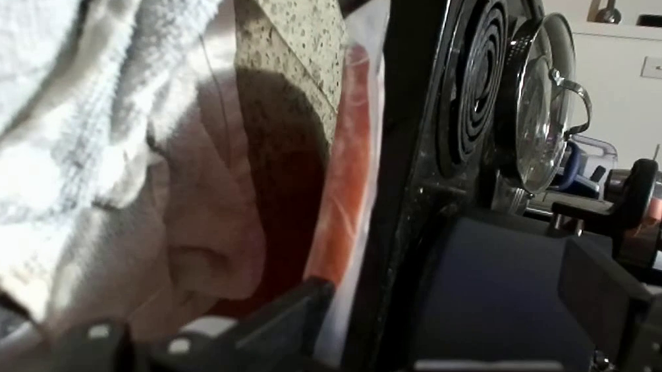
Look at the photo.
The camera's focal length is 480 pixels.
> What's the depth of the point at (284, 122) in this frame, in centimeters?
Its depth is about 27.0 centimeters.
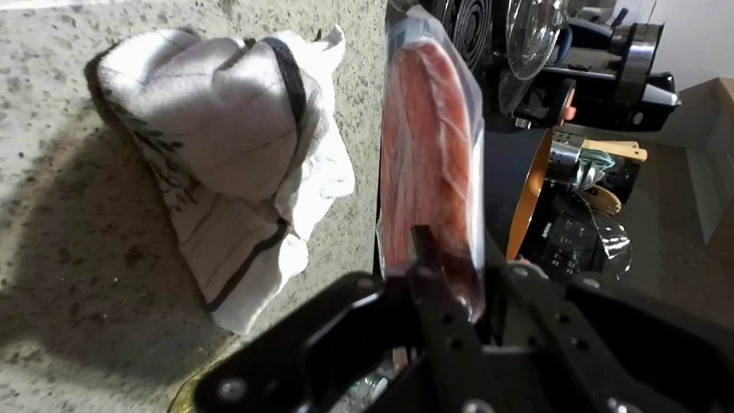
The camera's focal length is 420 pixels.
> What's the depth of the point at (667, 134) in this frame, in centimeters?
Its depth is about 182.2 centimeters.
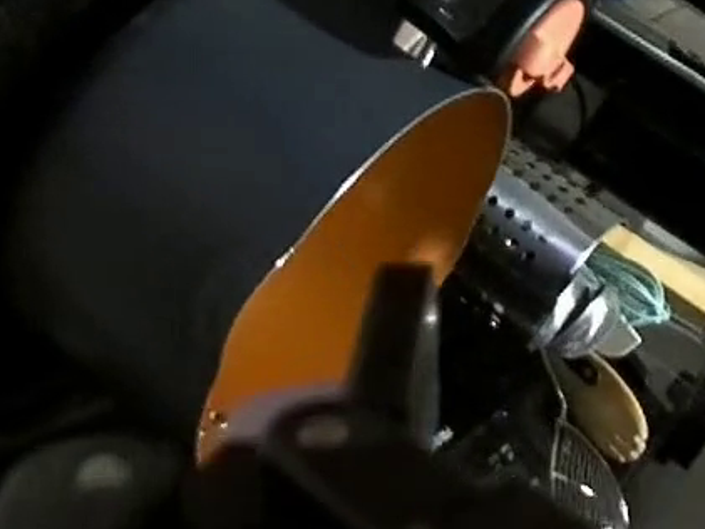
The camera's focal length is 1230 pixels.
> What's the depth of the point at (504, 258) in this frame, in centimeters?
Its depth is about 85.5 centimeters.
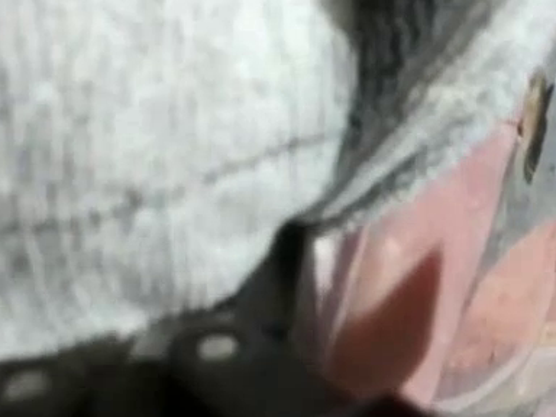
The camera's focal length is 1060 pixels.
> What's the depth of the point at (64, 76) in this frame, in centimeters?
Its depth is about 9.7 centimeters.
